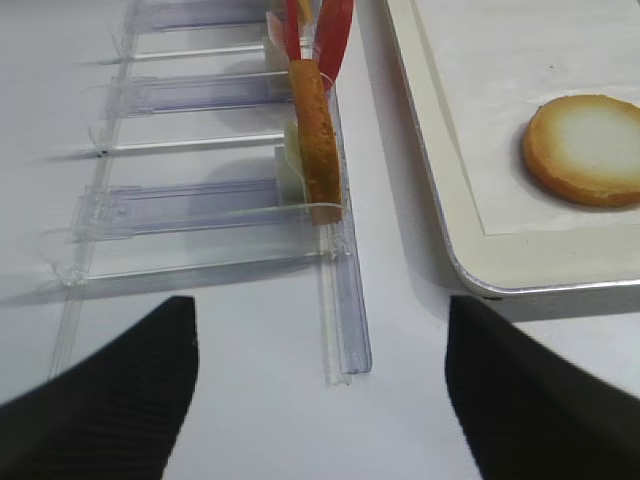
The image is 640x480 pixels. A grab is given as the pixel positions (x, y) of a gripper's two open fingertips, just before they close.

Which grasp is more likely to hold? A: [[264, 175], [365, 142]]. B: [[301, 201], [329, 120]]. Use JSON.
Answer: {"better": "A", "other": "finger_hits_object"}

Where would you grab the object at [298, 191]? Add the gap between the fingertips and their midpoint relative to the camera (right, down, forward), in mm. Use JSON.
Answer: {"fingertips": [[265, 146], [347, 133]], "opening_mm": 49, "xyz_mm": [-8, -45, 286]}

